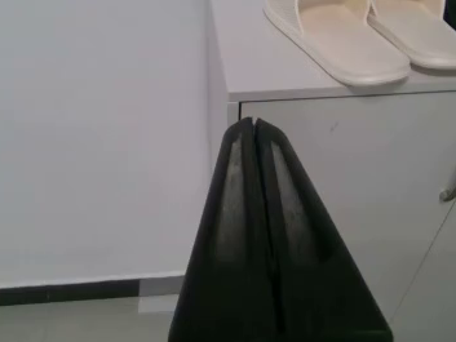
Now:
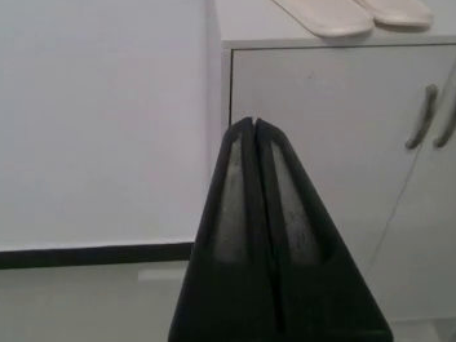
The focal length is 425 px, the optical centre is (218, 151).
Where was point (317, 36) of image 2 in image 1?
[342, 84]
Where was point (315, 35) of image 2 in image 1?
[340, 83]
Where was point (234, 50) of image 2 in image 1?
[242, 103]
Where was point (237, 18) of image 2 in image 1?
[244, 61]
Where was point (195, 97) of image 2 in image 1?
[195, 128]
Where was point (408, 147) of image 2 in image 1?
[444, 199]
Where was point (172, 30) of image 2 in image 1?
[168, 57]
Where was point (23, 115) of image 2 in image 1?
[6, 151]
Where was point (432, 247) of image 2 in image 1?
out of view
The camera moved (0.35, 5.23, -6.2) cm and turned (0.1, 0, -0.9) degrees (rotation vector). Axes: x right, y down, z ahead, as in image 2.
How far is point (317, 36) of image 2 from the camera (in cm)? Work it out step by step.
Match in image 1: (342, 84)
Lens distortion: small
With the camera's turn undone = (342, 84) rotated by (-0.1, 0, 0.9) degrees = (343, 87)
Disparity in y = 87 - 36 = 51 px
Pixels from centre = 87 - 151 = -64 px
Depth = (focal length * move down - pixels from centre * move ahead) / disparity = (425 * 5.23 - (-64) * (-6.2)) / 51 = (2222.75 - 396.8) / 51 = 1825.95 / 51 = 35.8 cm
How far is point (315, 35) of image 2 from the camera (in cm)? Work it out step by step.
Match in image 1: (340, 83)
Lens distortion: small
With the camera's turn undone = (340, 83) rotated by (-0.1, 0, 0.9) degrees = (341, 86)
Disparity in y = 86 - 35 = 51 px
Pixels from centre = 86 - 151 = -65 px
Depth = (focal length * move down - pixels from centre * move ahead) / disparity = (425 * 5.23 - (-65) * (-6.2)) / 51 = (2222.75 - 403) / 51 = 1819.75 / 51 = 35.7 cm
